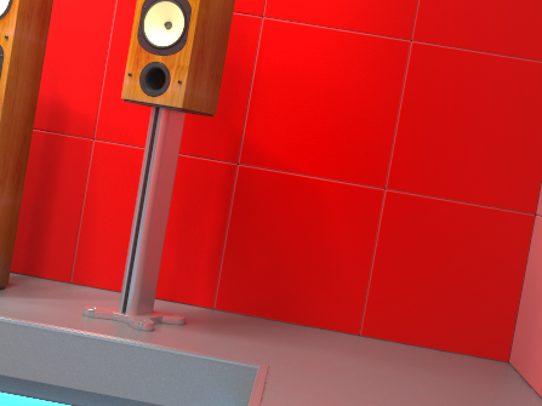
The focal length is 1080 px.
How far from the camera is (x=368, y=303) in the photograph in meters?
3.62

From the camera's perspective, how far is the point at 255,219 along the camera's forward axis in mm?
3626

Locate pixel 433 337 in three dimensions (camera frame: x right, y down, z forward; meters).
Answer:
(0.54, 0.45, 3.62)

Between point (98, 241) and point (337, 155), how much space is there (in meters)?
0.86

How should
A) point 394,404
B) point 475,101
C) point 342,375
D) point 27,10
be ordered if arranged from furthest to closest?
point 475,101, point 27,10, point 342,375, point 394,404

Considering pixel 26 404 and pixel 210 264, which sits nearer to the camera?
pixel 26 404

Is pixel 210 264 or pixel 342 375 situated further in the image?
pixel 210 264

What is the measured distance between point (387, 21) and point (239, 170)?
70 centimetres

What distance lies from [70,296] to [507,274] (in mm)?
1434

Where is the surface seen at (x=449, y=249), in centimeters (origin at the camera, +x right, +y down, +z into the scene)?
(59, 15, 360)

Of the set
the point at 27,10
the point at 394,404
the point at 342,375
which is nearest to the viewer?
the point at 394,404

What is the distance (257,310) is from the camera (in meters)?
3.64

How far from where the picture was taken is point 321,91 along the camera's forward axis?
360cm

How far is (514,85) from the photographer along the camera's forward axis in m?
3.57

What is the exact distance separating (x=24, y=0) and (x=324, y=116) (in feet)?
3.50

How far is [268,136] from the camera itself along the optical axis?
361 centimetres

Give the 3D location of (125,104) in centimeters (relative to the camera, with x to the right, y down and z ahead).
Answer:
(-49, -33, 363)

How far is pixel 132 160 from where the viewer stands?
3635 mm

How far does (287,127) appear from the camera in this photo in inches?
142

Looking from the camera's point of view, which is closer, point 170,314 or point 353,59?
point 170,314

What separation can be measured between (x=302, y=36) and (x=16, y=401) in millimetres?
1502

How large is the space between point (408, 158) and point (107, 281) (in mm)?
1099

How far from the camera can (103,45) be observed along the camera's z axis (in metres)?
3.62
